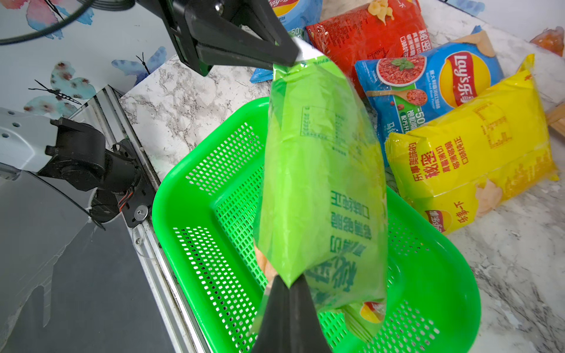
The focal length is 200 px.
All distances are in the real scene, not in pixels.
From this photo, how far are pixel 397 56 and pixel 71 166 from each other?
1.754ft

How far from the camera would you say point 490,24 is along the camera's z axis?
0.40 metres

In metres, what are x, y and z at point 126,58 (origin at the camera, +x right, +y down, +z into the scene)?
(-0.426, -0.294, 0.531)

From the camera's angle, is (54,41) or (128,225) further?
(54,41)

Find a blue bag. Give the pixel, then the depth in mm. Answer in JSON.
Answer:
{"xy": [434, 83], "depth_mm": 289}

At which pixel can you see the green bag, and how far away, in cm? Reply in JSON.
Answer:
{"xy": [321, 171], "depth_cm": 9.5}

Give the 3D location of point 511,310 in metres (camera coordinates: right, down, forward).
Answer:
(0.298, 0.165, 0.258)

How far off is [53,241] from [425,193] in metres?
0.70

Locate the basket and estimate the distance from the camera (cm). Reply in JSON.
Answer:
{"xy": [164, 199], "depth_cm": 28.8}

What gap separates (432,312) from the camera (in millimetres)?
218

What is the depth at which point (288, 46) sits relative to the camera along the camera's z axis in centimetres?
14.7

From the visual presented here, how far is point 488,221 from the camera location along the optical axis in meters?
0.29

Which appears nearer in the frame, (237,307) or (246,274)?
(237,307)

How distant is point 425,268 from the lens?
237mm

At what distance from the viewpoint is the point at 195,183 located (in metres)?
0.32

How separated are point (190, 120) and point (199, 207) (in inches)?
8.47

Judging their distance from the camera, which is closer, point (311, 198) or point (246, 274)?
point (311, 198)

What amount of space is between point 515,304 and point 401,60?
34.6 centimetres

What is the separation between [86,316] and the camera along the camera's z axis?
1.161 ft

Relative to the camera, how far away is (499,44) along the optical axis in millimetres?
374
